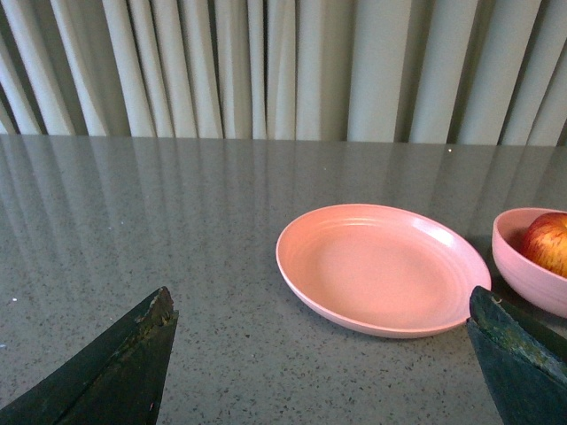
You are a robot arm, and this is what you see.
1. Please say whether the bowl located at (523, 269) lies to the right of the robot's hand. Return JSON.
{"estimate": true}
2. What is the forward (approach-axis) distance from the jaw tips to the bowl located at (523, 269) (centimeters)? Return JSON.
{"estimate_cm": 14.8}
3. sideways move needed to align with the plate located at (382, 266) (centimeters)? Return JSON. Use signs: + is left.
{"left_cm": -9.2}
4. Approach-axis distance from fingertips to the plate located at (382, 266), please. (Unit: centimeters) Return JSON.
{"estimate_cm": 20.8}
